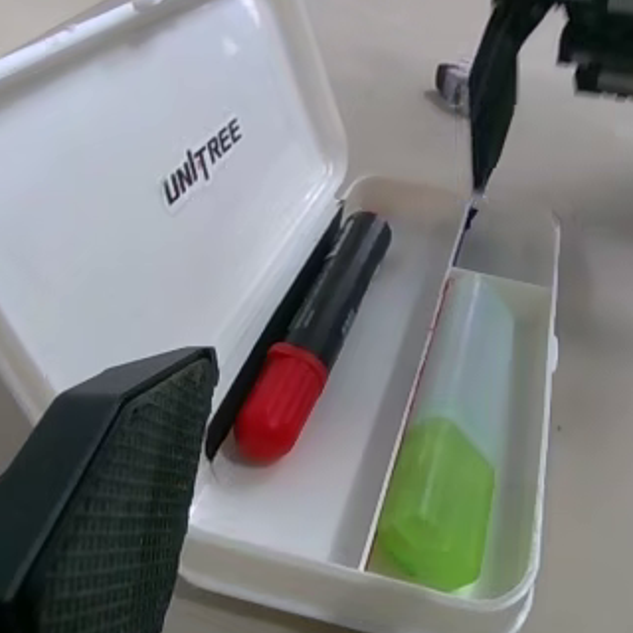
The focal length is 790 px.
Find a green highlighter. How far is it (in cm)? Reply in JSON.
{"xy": [446, 465], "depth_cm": 18.7}
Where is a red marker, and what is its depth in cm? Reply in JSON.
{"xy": [305, 349], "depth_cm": 21.8}
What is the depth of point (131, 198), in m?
0.183
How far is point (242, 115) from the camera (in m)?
0.243
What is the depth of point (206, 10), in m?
0.227
